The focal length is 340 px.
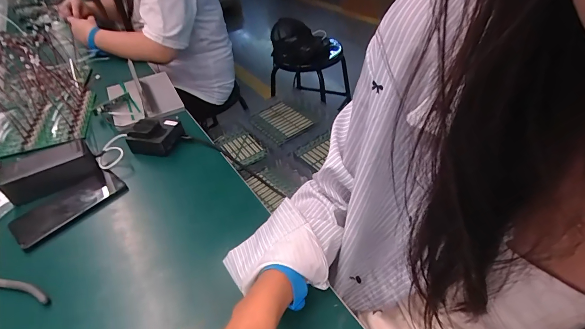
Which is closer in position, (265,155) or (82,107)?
(82,107)

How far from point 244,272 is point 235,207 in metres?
0.160

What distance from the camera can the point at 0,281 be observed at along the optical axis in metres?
0.397

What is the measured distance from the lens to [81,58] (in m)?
0.717

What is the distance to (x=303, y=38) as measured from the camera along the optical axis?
1479mm

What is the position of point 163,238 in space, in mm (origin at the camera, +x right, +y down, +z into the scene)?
(-168, 96, 438)

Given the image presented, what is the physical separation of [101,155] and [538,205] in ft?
1.882

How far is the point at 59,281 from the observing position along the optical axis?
39.7cm

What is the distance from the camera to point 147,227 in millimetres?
447

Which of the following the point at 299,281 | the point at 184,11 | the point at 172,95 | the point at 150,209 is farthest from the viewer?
the point at 184,11

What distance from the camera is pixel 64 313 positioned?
37.3cm

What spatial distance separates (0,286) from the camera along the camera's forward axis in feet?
1.300

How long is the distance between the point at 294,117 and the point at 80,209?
0.747 meters

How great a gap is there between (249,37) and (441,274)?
96.95 inches

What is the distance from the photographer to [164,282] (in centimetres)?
39.5

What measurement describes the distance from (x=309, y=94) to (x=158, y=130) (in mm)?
952

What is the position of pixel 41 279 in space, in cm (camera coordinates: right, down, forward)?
(-29.7, 13.6, 39.7)

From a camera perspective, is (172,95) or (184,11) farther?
(184,11)

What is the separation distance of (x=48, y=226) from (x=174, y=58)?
0.535 m

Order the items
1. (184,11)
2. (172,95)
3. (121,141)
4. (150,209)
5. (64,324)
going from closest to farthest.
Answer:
(64,324)
(150,209)
(121,141)
(172,95)
(184,11)

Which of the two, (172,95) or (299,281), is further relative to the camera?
(172,95)

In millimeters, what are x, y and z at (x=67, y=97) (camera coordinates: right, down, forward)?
(-422, -125, 629)

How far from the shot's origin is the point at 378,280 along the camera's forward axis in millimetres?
394
